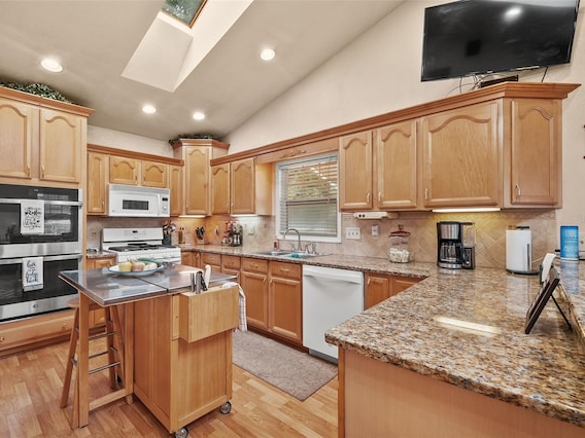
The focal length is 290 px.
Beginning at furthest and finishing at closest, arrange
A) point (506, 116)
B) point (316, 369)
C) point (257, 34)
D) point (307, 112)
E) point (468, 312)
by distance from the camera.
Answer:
point (307, 112), point (257, 34), point (316, 369), point (506, 116), point (468, 312)

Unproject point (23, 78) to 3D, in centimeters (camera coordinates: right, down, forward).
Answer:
(-274, -143, 292)

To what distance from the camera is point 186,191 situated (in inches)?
175

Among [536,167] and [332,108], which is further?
[332,108]

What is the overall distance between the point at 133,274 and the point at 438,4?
11.4 feet

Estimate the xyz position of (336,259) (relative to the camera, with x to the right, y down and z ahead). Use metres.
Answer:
(0.43, 0.41, 2.94)

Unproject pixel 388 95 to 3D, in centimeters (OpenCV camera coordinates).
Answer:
(98, -127, 304)

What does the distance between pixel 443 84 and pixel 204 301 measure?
272 centimetres

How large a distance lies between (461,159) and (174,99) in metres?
3.36

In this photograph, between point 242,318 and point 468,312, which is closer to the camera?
point 468,312

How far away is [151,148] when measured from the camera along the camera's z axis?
4492 mm

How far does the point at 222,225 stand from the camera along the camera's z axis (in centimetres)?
470

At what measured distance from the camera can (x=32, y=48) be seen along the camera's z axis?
266 centimetres

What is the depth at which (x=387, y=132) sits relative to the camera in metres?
2.64

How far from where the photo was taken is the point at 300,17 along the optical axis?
2.91 metres

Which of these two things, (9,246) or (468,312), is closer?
(468,312)

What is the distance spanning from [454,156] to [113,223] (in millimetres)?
4164

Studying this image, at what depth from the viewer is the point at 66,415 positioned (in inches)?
73.9

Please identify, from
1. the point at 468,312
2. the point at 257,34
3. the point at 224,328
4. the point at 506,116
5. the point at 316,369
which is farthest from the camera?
the point at 257,34

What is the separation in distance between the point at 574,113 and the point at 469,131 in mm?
700

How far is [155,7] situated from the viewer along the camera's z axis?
2552mm

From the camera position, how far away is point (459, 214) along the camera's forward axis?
8.49 ft

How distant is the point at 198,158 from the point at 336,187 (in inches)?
90.1
